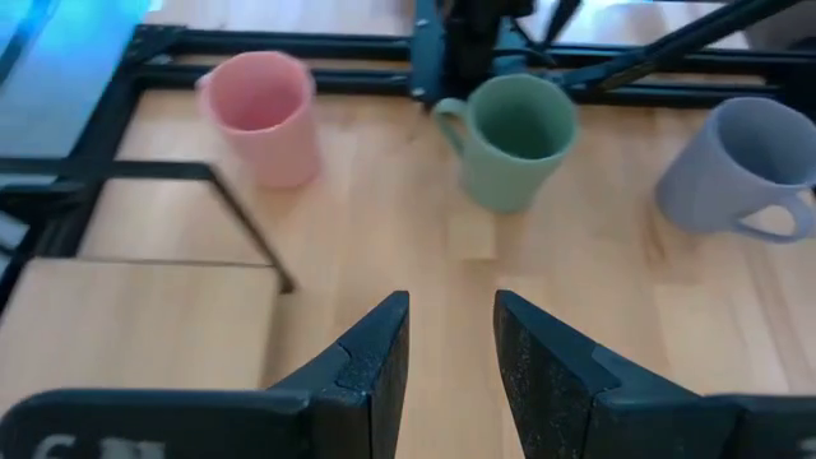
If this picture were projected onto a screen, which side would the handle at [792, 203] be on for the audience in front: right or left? right
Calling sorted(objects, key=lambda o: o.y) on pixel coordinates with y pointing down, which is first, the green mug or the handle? the green mug
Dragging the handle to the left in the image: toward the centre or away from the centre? toward the centre
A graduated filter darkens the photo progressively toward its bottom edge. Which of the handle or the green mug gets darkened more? the handle
